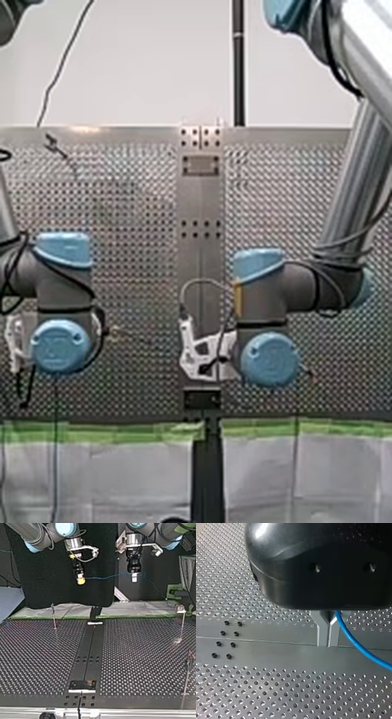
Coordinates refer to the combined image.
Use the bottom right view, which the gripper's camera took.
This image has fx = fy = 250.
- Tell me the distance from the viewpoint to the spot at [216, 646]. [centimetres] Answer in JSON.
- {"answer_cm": 54}
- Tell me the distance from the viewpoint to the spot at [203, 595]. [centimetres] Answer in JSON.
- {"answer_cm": 65}
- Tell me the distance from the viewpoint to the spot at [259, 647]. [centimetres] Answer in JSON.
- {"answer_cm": 54}
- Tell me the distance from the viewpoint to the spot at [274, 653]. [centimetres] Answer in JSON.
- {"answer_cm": 53}
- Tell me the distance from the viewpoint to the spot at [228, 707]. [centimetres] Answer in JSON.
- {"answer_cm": 45}
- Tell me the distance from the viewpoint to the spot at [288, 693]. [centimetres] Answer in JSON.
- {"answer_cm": 46}
